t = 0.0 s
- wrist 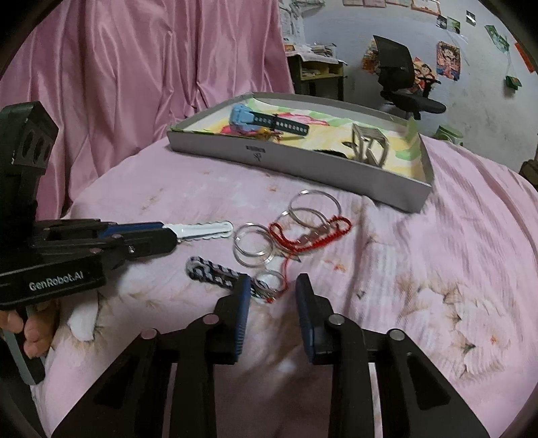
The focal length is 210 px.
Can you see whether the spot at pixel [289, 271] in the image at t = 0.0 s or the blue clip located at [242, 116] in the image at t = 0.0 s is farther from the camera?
the blue clip located at [242, 116] in the image at t = 0.0 s
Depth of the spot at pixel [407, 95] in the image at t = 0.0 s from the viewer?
approx. 41.4 in
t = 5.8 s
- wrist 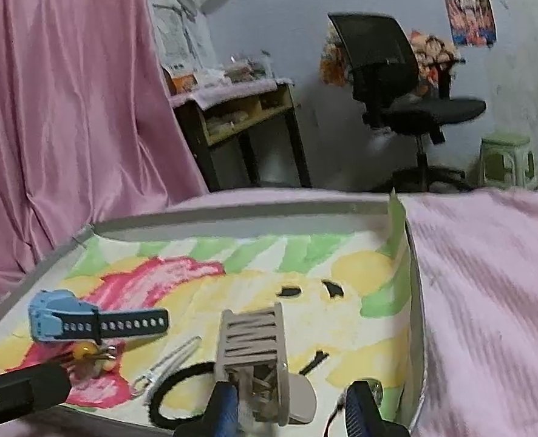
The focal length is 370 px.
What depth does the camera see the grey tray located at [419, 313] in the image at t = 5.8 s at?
approx. 7.1 in
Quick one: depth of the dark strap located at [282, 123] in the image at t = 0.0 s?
approx. 9.7 in
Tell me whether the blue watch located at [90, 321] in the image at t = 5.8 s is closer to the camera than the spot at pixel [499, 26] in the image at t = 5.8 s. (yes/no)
yes
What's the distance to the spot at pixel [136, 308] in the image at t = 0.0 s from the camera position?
approx. 4.0 in
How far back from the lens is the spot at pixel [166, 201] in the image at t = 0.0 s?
approx. 7.0 in
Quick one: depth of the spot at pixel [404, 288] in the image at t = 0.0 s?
approx. 4.0 in
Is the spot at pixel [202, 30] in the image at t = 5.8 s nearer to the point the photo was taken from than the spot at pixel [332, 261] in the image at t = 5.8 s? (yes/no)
no
